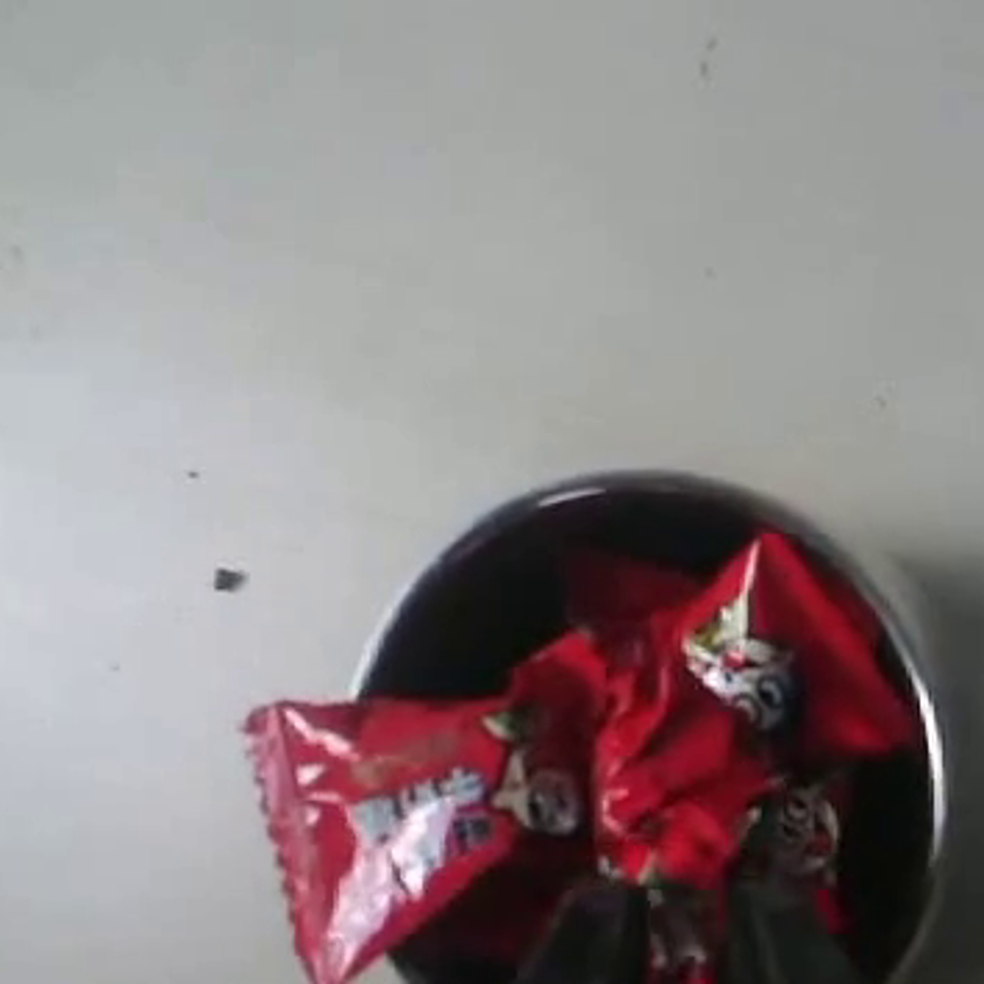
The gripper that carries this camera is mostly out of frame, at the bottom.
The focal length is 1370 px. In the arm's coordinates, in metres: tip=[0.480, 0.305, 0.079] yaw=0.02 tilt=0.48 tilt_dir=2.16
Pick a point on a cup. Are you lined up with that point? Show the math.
Cup: at (918, 699)
Spot straight below the gripper: (840, 840)
Error right in the picture ~ 0.017 m
Error up in the picture ~ 0.024 m
Picture right, in the arm's axes = (cos(yaw), sin(yaw)) = (cos(0.02), sin(0.02)) = (1.000, 0.020)
Picture up, in the arm's axes = (-sin(yaw), cos(yaw)) = (-0.020, 1.000)
Move = error right * picture right + error up * picture up = 0.017 * (1.000, 0.020) + 0.024 * (-0.020, 1.000) = (0.017, 0.024) m
New position = tip + move = (0.480, 0.305) + (0.017, 0.024) = (0.497, 0.329) m
Distance to move = sqrt(0.017**2 + 0.024**2) = 0.029 m
Lined up (within 0.02 m)? 0.029 >= 0.02, so no
